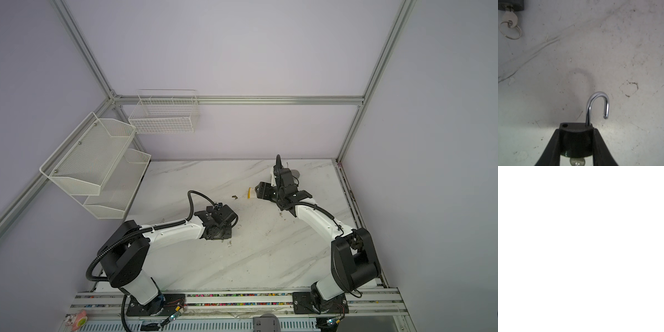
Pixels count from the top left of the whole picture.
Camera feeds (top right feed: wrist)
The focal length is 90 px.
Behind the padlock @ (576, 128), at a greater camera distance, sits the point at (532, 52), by 22 mm.
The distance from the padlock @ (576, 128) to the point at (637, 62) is 105 mm.
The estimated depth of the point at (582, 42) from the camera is 114 mm.
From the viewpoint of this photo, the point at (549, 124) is 120 mm away.
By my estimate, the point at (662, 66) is 125 mm from the camera.
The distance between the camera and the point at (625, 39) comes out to 118 mm.
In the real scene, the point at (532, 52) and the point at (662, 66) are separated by 165 mm, point to point.
